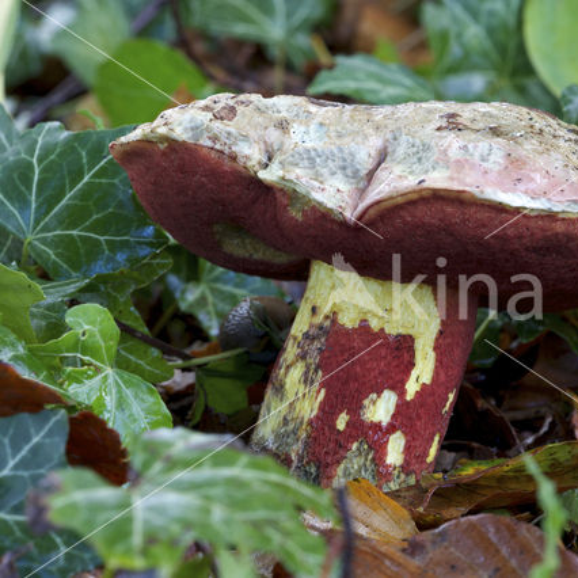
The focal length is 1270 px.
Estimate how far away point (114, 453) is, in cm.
25.2
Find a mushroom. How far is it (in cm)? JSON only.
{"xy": [396, 248], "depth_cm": 26.8}
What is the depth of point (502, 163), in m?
0.254
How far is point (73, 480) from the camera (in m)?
0.206
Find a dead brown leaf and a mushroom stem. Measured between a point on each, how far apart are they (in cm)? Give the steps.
Dead brown leaf: at (499, 482), depth ≈ 27.7 cm
Mushroom stem: at (367, 380), depth ≈ 28.8 cm
Offset across the image ≈ 3.6 cm
Depth offset = 28.8 − 27.7 = 1.1 cm
Straight-line distance = √(offset across the image² + depth offset²) = √(3.6² + 1.1²) = 3.8 cm
